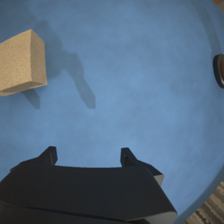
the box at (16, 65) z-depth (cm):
11.0
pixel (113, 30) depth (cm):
17.0
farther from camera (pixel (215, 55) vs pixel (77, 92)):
pixel (215, 55)
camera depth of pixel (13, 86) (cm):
11.3
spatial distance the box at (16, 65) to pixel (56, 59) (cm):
6.8
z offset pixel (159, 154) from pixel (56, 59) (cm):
4.3
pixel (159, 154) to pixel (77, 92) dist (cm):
18.4
